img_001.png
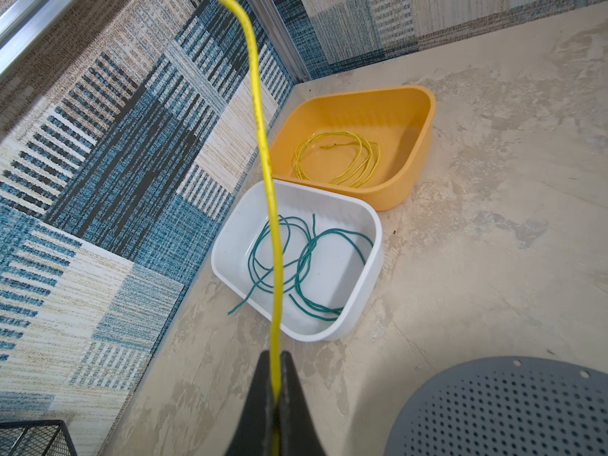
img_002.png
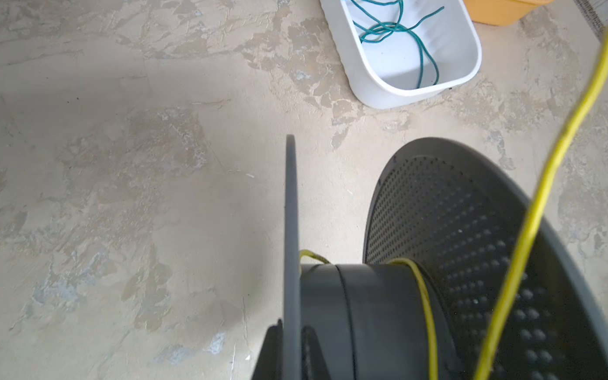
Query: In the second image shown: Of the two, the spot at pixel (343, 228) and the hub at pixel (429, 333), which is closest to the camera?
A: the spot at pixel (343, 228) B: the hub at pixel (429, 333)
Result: B
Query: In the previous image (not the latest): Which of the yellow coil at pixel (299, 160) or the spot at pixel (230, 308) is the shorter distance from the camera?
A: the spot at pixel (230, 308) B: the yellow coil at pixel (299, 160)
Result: A
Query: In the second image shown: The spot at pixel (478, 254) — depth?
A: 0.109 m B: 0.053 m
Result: A
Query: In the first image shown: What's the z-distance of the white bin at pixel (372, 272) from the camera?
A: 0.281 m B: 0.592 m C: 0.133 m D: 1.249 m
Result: A
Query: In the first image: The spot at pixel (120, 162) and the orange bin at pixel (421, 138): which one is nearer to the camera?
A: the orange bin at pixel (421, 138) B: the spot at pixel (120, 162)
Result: A
